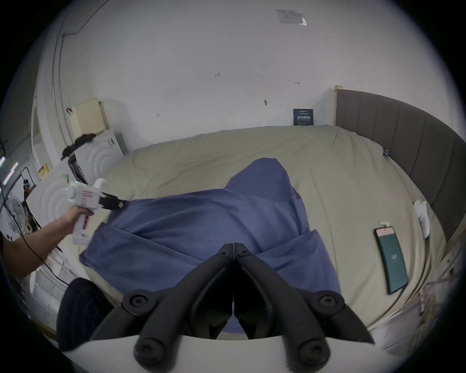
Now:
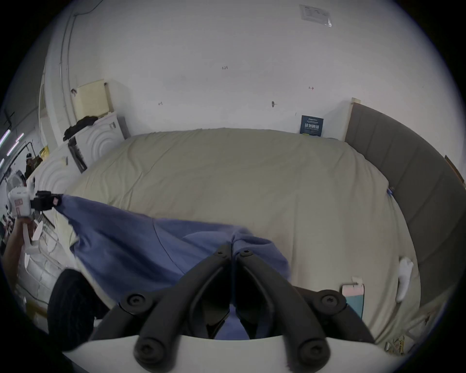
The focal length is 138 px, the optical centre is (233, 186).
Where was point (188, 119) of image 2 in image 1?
[187, 127]
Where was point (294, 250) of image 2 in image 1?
[322, 205]
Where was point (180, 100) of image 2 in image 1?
[177, 110]
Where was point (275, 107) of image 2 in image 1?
[268, 105]
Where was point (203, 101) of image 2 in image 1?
[200, 108]
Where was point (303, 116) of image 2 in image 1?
[294, 110]
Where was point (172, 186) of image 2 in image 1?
[190, 178]
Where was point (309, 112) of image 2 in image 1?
[299, 105]
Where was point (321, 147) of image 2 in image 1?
[316, 132]
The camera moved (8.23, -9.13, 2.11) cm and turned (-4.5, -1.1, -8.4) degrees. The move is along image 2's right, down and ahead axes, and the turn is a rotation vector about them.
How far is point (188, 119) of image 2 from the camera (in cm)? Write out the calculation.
Same point in image 1: (187, 127)
Lens distortion: too large to triangulate
Estimated depth ≈ 107.7 cm
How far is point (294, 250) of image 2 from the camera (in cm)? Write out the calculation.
Same point in image 1: (322, 205)
Lens distortion: too large to triangulate
Estimated depth ≈ 27.7 cm
